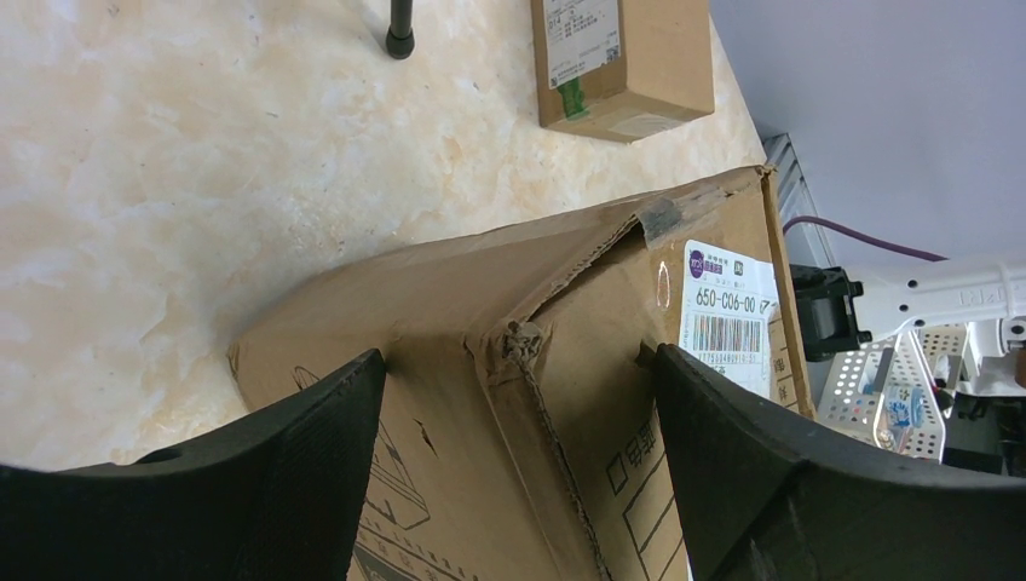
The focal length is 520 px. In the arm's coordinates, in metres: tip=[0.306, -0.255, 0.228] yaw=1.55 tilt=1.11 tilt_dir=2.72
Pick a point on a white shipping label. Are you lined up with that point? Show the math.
White shipping label: at (597, 41)
Spot straight below the gripper: (521, 358)
Error right in the picture ≈ 0.179 m
Error up in the picture ≈ 0.228 m
Picture right, in the arm's axes = (cos(yaw), sin(yaw)) = (cos(1.55), sin(1.55)) = (0.021, 1.000)
Picture up, in the arm's axes = (-sin(yaw), cos(yaw)) = (-1.000, 0.021)
Move = error right × picture right + error up × picture up = 0.179 × (0.021, 1.000) + 0.228 × (-1.000, 0.021) = (-0.224, 0.184) m
Target = tip + move = (0.306, -0.255) + (-0.224, 0.184) = (0.082, -0.071) m
Length of the move = √((-0.224)² + 0.184²) = 0.290 m
Lined up (within 0.02 m)? 0.290 ≥ 0.02, so no
